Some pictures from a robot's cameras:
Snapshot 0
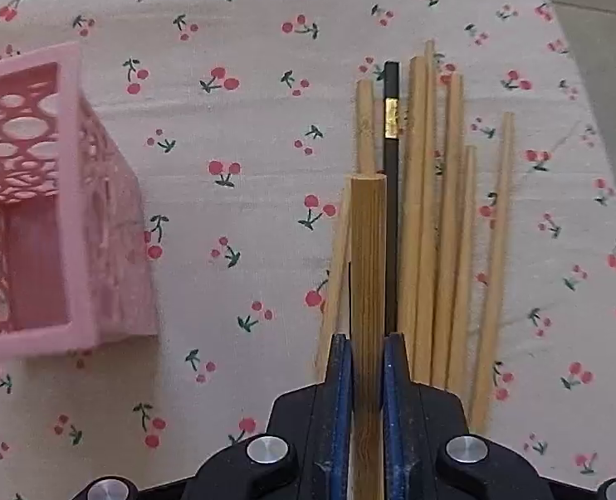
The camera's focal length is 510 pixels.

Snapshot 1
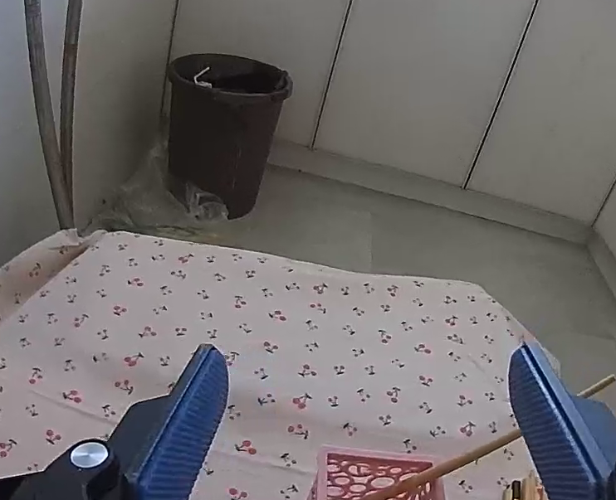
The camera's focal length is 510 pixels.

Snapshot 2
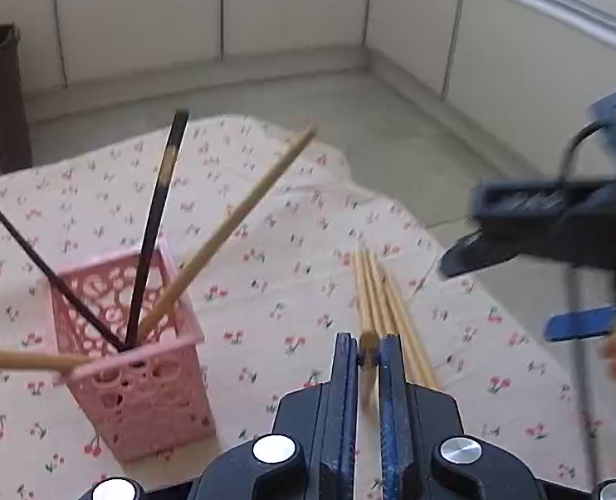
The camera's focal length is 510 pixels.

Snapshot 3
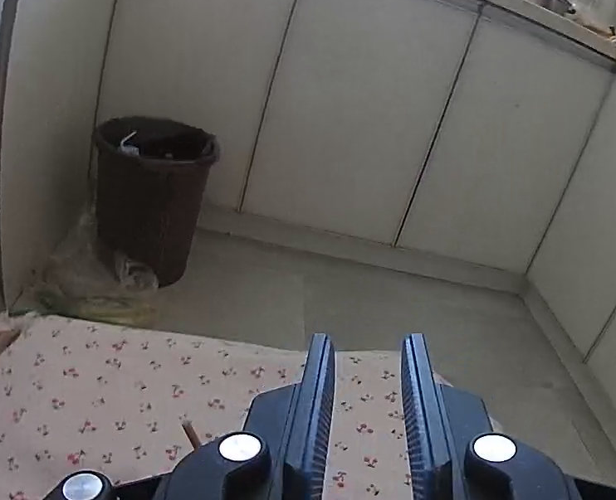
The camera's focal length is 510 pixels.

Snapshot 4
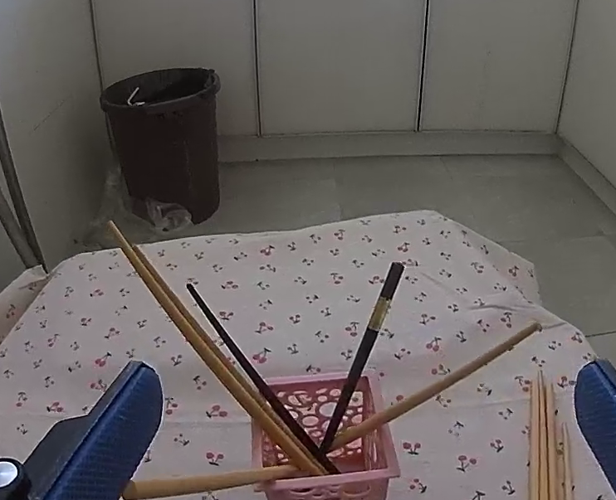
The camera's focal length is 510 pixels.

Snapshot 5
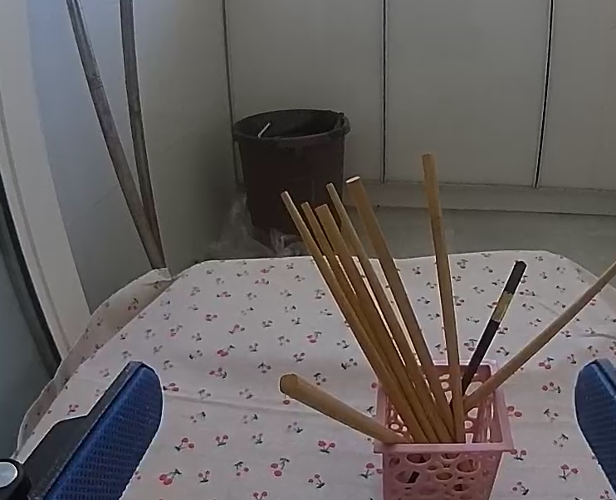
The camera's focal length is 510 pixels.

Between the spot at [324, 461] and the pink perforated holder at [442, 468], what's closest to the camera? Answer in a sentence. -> The pink perforated holder at [442, 468] is nearer.
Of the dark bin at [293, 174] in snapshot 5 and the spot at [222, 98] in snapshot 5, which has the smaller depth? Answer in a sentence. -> Pretty sure it's the dark bin at [293, 174] in snapshot 5.
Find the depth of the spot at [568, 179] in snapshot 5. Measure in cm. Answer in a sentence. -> It's 120.6 centimetres away.
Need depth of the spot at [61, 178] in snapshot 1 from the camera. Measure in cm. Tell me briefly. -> 55.8 centimetres, roughly.
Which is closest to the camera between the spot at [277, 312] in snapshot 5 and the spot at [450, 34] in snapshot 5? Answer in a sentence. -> I'd say the spot at [277, 312] in snapshot 5.
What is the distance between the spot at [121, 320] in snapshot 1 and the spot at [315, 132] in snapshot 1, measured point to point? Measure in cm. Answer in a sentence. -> I'd say 86.2 centimetres.
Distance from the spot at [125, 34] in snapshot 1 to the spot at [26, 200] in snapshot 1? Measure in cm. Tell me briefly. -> Best guess: 40.0 centimetres.
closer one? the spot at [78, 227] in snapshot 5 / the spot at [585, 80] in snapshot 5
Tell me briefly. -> Looks like the spot at [78, 227] in snapshot 5.
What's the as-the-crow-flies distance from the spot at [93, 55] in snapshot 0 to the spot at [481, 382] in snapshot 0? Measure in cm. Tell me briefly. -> About 23.4 centimetres.
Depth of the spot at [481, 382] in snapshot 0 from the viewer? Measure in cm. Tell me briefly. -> 20.8 centimetres from the camera.
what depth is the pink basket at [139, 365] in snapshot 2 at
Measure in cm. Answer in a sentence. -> That's 23.1 centimetres.
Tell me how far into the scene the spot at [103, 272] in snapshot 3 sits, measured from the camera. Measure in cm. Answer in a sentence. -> It's roughly 94.7 centimetres from the lens.
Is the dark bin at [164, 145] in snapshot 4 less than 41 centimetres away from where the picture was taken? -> no
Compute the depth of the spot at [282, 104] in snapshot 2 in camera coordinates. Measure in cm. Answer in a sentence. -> It's roughly 122.7 centimetres from the lens.
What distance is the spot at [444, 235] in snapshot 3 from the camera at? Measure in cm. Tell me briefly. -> Roughly 129.6 centimetres from the viewpoint.
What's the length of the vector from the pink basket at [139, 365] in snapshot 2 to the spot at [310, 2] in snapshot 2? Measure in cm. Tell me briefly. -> 119.1 centimetres
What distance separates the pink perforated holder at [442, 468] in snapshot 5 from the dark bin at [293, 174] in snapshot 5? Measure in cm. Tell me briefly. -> Close to 83.1 centimetres.
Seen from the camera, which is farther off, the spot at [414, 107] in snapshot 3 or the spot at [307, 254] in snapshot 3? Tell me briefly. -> The spot at [307, 254] in snapshot 3, I'd say.
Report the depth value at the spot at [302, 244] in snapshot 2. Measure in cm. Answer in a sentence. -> The spot at [302, 244] in snapshot 2 sits about 43.6 centimetres away.
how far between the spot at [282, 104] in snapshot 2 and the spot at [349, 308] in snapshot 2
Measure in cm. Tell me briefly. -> Looks like 93.9 centimetres.
